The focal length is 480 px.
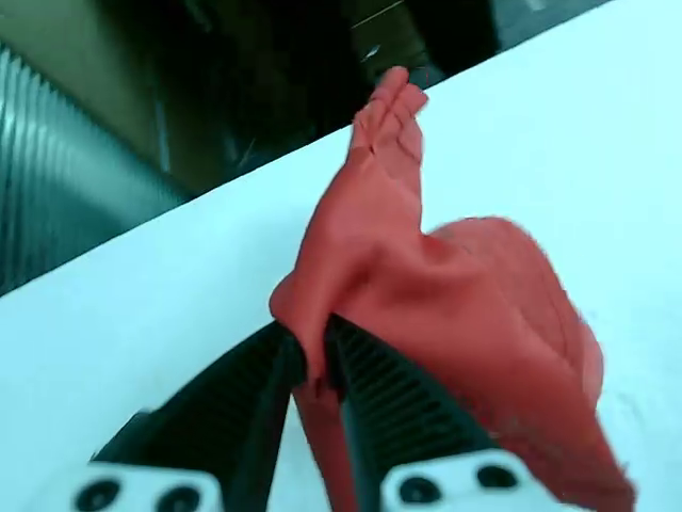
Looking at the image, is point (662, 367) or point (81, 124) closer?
point (662, 367)

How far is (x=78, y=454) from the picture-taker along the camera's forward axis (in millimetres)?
432

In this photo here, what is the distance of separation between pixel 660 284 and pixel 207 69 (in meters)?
1.862

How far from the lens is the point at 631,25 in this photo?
0.430 meters

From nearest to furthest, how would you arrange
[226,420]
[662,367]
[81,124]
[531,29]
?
[226,420] → [662,367] → [81,124] → [531,29]

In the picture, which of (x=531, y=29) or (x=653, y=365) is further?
(x=531, y=29)

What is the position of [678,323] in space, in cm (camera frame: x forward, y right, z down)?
(32.4, 22.7, 4.4)

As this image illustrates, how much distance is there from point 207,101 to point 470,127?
153.2cm

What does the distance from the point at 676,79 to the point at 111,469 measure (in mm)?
482

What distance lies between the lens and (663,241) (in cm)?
34.9

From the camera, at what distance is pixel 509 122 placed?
0.430 meters

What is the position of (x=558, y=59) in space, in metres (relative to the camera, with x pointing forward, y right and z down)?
(0.440, 0.199, -0.180)

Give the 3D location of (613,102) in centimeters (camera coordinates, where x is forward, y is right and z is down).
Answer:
(40.5, 22.9, -13.0)

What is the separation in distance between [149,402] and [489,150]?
14.74 inches

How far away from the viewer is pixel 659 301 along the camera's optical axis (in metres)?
0.333

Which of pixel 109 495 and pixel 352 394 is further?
pixel 352 394

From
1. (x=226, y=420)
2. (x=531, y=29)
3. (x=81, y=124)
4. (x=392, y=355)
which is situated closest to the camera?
(x=226, y=420)

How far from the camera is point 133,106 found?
1.323 m

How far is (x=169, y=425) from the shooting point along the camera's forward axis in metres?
0.089

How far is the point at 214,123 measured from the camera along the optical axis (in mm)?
1766

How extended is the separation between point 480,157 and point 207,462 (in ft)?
1.290

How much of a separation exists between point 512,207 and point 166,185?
1142 millimetres

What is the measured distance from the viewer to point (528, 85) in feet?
1.442
